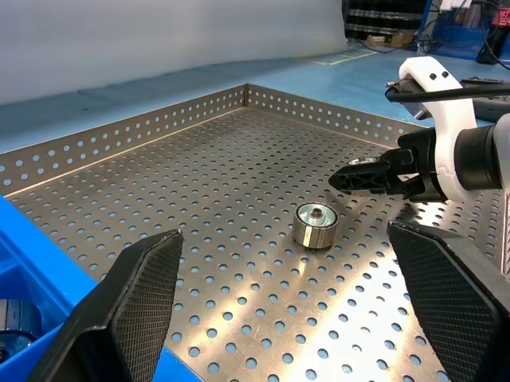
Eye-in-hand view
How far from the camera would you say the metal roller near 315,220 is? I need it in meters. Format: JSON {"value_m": 0.25}
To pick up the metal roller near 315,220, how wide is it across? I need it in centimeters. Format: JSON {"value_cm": 3}
